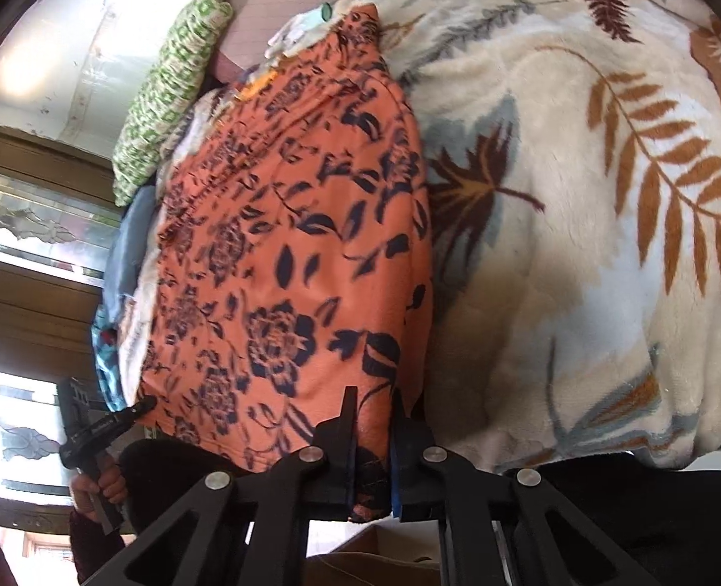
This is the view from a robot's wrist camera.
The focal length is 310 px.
Q: Give me the range from the camera to point <516, 91>. (in millimetres)
A: 133 millimetres
Q: Estimate the distance from the camera to point <382, 309>. (in millimetres)
A: 120 millimetres
Q: Say which is more distant from the camera: point <211, 367> or point <386, 540>.
A: point <386, 540>
Q: distance from camera to point <120, 246>, in millimetres?
A: 601 millimetres
Q: Estimate the camera's range to point <244, 116>. (in millimetres)
A: 368 millimetres
Q: What depth would a depth sensor at the camera report for point <261, 134>, in millimetres?
A: 314 millimetres
